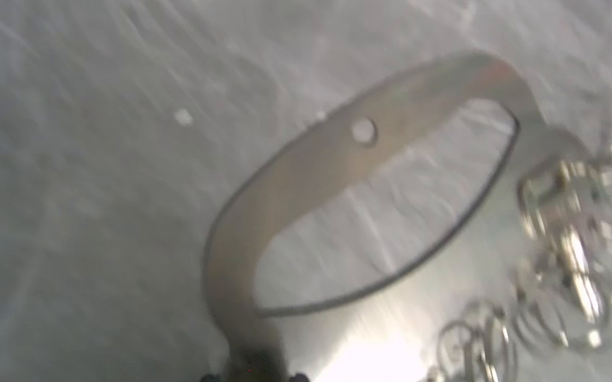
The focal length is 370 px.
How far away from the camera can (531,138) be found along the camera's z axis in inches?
5.35

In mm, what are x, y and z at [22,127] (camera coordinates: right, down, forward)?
(-67, -14, 78)

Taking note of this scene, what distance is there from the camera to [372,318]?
0.114 m

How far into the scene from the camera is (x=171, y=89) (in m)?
0.091

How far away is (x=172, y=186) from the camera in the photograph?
0.091 m

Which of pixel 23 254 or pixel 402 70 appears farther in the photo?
pixel 402 70

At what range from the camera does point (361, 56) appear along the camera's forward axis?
111 millimetres

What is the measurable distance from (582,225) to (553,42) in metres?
0.061

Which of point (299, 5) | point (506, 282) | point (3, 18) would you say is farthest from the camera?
point (506, 282)

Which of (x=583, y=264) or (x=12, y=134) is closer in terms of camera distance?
(x=12, y=134)

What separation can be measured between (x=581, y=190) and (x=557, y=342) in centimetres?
5.1

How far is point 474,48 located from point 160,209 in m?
0.109

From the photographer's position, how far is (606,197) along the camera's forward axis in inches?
5.90

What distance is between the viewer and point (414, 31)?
4.65 inches

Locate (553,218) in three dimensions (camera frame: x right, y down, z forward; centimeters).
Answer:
(8.4, 0.9, 14.0)

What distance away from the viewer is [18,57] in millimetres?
77

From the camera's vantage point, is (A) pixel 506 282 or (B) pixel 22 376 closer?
(B) pixel 22 376

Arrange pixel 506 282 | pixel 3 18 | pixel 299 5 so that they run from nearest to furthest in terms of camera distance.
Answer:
pixel 3 18 → pixel 299 5 → pixel 506 282

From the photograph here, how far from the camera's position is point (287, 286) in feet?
0.339

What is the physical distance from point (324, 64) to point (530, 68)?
0.250 feet

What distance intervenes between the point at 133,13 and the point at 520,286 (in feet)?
0.471

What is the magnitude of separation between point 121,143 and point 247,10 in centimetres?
4.7

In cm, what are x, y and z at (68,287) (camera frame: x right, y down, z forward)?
(-5.8, 2.2, 8.2)
